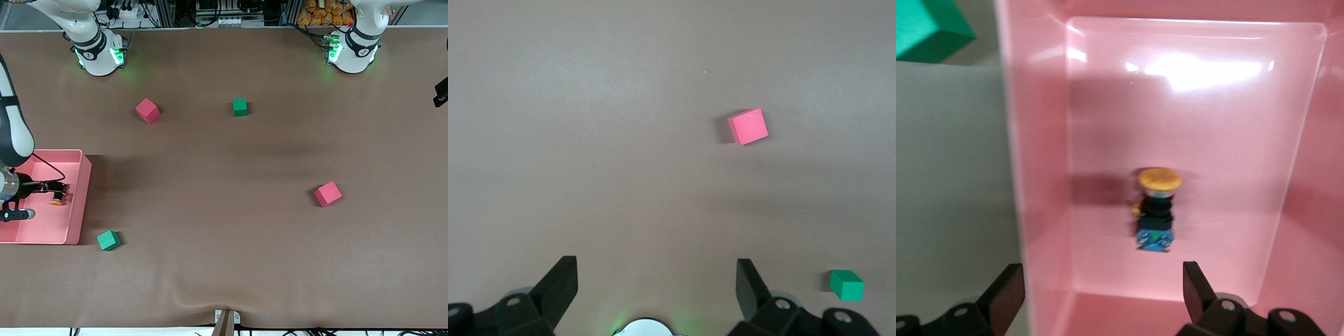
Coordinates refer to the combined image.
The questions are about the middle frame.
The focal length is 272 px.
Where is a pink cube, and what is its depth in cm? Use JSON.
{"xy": [749, 125], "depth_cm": 55.4}
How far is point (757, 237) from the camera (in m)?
0.664
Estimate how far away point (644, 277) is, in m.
0.695
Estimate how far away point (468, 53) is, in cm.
59.8
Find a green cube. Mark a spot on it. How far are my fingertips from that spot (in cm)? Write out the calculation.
Where the fingertips would meet: pixel (657, 273), depth ≈ 16.4 cm
Green cube: pixel (845, 284), depth ≈ 62.9 cm
Ahead = object depth - fingertip depth = 62.9 - 16.4 = 46.5 cm
Right of the fingertips ≈ 41.2 cm
Down from the fingertips ≈ 20.3 cm
Distance = sqrt(ahead^2 + right^2 + down^2) = sqrt(46.5^2 + 41.2^2 + 20.3^2) = 65.4 cm
